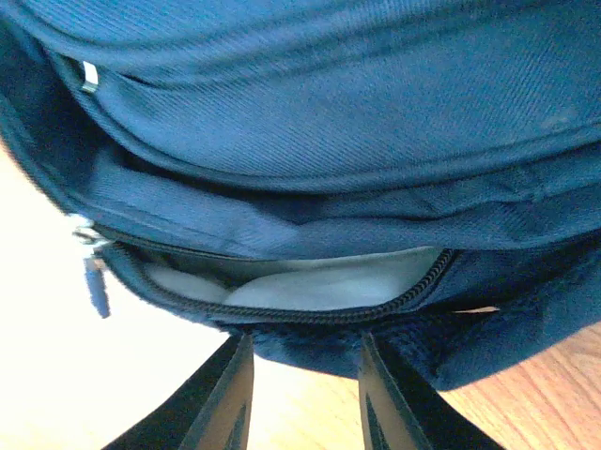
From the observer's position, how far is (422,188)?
9.4 cm

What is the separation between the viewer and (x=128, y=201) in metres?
0.10

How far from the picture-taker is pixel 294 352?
10.8 centimetres

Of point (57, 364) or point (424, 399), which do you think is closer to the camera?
point (424, 399)

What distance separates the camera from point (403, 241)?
0.09 m

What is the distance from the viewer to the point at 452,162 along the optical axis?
0.09 m

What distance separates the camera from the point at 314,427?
153mm

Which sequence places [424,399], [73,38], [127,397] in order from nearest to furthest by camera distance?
[424,399] < [73,38] < [127,397]

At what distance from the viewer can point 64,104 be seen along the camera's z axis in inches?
4.85

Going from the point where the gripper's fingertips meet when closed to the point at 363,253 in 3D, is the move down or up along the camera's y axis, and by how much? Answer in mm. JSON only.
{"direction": "up", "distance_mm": 26}

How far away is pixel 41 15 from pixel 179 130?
1.45 inches

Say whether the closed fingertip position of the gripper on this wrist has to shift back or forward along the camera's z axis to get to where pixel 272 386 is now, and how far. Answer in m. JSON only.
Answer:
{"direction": "forward", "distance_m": 0.059}

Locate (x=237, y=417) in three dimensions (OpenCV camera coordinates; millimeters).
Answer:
(-15, 47, 88)

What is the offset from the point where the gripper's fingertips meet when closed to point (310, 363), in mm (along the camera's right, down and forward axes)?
(2, 8, 14)

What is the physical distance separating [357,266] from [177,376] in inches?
4.17

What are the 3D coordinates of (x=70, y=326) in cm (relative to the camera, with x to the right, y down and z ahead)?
(-10.6, 4.7, 16.7)

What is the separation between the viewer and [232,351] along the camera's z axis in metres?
0.08

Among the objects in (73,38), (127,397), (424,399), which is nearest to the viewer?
(424,399)

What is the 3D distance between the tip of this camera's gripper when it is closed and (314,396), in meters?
0.07

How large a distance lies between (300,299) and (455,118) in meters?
0.06

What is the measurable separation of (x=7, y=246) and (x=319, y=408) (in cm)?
16.0

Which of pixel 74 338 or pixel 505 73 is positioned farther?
pixel 74 338

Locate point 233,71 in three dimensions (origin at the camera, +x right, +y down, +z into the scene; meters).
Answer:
(-0.016, -0.036, 0.085)

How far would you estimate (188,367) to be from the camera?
0.16 m

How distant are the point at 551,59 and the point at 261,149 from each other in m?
0.07

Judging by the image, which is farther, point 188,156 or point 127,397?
point 127,397

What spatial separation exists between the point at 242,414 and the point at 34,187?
145 millimetres
